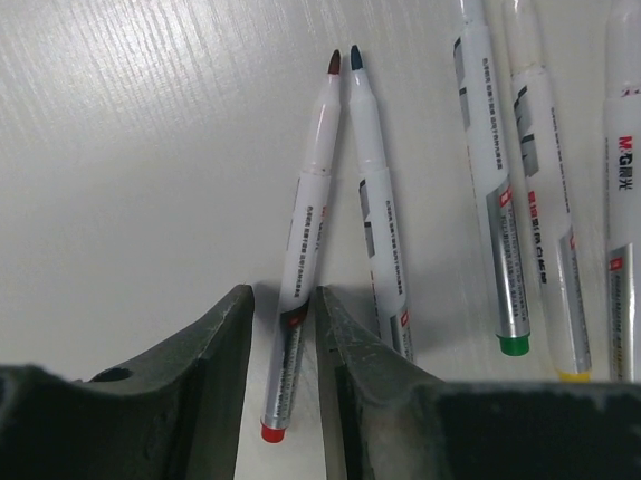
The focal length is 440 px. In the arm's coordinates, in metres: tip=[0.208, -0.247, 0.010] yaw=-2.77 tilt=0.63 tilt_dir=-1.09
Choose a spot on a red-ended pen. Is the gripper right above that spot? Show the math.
Red-ended pen: pixel (315, 183)
Spot straight below the gripper: (305, 298)
Offset right in the picture ≈ 0.004 m
Offset up in the picture ≈ 0.039 m
Picture right, in the arm's axes = (cos(yaw), sin(yaw)) = (cos(-2.77), sin(-2.77)) = (-0.932, -0.363)
Picture up, in the arm's axes = (-sin(yaw), cos(yaw)) = (0.363, -0.932)
Move = offset right × picture right + offset up × picture up = 0.004 × (-0.932, -0.363) + 0.039 × (0.363, -0.932) = (0.010, -0.038) m
New position = tip + move = (0.208, -0.247) + (0.010, -0.038) = (0.218, -0.285) m
Length of the move = √(0.010² + (-0.038)²) = 0.039 m
Lined up (within 0.02 m)? 0.039 ≥ 0.02, so no
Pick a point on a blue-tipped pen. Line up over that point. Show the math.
Blue-tipped pen: pixel (376, 195)
Spot straight below the gripper: (305, 298)
Offset right in the picture ≈ 0.022 m
Offset up in the picture ≈ 0.035 m
Picture right, in the arm's axes = (cos(yaw), sin(yaw)) = (cos(-2.77), sin(-2.77)) = (-0.932, -0.363)
Picture up, in the arm's axes = (-sin(yaw), cos(yaw)) = (0.363, -0.932)
Move = offset right × picture right + offset up × picture up = 0.022 × (-0.932, -0.363) + 0.035 × (0.363, -0.932) = (-0.008, -0.041) m
New position = tip + move = (0.208, -0.247) + (-0.008, -0.041) = (0.200, -0.288) m
Length of the move = √((-0.008)² + (-0.041)²) = 0.042 m
Lined up before the move (within 0.02 m)? 0.042 ≥ 0.02, so no
